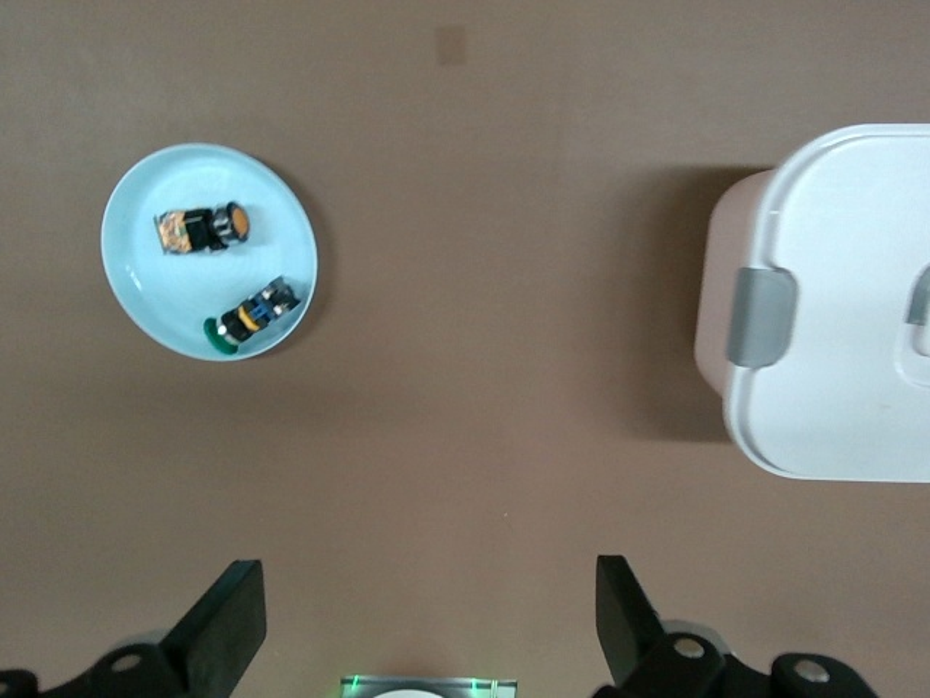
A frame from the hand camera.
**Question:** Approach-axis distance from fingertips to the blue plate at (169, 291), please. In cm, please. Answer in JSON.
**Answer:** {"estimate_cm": 35.0}

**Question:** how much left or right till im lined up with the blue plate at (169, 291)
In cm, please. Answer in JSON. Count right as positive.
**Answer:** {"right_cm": -26.1}

